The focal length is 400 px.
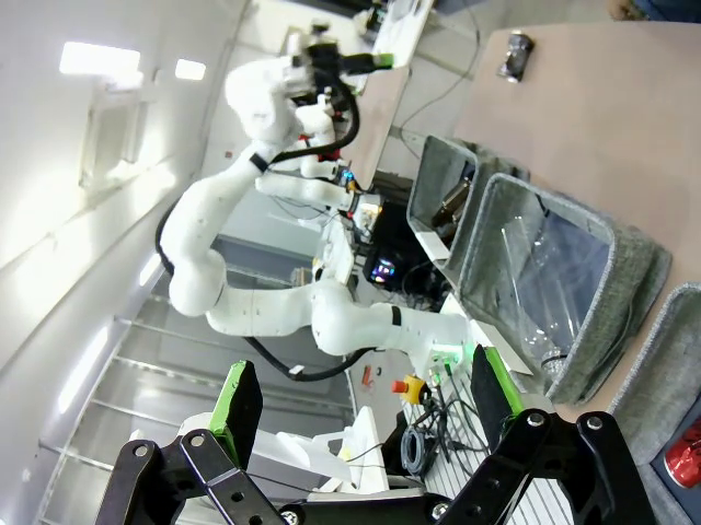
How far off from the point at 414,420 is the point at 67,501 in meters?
2.441

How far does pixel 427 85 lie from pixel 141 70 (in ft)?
7.173

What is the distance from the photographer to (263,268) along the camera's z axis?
537.1 cm

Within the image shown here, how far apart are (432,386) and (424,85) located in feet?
6.903

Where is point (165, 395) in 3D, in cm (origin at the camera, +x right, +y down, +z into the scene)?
(-153.3, 104.1, 297.0)

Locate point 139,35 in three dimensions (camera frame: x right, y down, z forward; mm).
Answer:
(-1578, -1754, 2329)

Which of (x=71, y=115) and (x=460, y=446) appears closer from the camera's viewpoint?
(x=460, y=446)

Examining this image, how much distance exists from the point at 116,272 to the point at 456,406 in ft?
10.361

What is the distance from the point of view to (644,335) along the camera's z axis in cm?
36.0

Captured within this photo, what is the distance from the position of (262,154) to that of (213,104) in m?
4.810

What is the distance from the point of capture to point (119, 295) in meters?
3.233

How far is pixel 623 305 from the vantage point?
1.153ft

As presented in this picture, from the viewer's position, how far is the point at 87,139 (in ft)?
6.837

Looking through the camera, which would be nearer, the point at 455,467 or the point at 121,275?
the point at 455,467

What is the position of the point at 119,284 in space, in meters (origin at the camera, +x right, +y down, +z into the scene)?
(-2.076, 0.134, 3.191)

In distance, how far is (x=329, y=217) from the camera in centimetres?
259.4

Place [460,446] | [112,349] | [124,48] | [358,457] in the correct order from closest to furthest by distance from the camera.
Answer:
[460,446]
[358,457]
[124,48]
[112,349]

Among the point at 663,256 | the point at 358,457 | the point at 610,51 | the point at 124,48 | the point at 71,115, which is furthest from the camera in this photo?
the point at 124,48

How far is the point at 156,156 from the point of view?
11.264 feet

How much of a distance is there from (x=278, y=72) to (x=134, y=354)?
321.2 cm

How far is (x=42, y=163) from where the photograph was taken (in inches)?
65.29

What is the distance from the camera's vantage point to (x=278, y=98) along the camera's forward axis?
723 millimetres

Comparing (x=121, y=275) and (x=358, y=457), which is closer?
(x=358, y=457)
